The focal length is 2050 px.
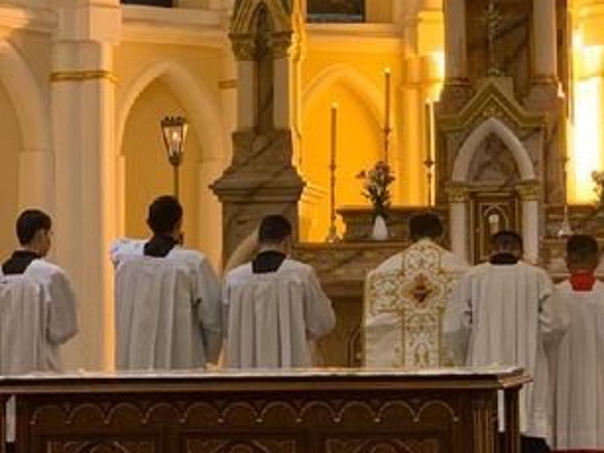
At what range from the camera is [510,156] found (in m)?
15.7

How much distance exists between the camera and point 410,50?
21.0 m

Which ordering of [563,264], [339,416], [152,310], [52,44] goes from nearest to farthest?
[339,416] → [152,310] → [563,264] → [52,44]

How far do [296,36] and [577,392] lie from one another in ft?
21.2

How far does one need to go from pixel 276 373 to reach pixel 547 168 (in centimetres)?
906

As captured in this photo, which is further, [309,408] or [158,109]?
[158,109]

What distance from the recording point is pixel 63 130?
1902cm

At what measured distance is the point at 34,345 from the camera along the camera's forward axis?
12492mm

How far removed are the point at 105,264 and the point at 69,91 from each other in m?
1.64

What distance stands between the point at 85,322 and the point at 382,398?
11.6 meters

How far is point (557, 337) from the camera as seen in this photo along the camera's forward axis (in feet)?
39.7

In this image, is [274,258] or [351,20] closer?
[274,258]

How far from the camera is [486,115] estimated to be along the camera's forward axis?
15.6 meters

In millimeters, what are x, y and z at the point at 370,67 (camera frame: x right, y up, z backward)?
(715, 1645, -21224)

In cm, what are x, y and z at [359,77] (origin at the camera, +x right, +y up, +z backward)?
(59, 154, -2114)

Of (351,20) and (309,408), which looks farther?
(351,20)

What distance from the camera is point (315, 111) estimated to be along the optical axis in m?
21.2

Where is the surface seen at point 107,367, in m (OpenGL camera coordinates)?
(-1.81, -1.31, -19.18)

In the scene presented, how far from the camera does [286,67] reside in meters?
16.3

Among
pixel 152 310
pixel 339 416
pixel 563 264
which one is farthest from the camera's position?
pixel 563 264

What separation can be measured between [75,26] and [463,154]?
485cm

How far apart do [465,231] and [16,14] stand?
5.29 metres

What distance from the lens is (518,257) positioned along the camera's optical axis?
470 inches
